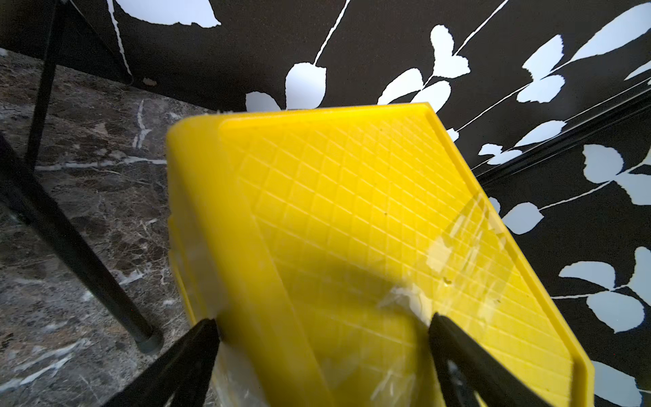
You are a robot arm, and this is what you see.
lateral move to align with the yellow box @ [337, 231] (millimeters; count left as positive) = -7
the yellow box up/down from approach axis (gripper frame) (millimeters; count down as positive) = -35
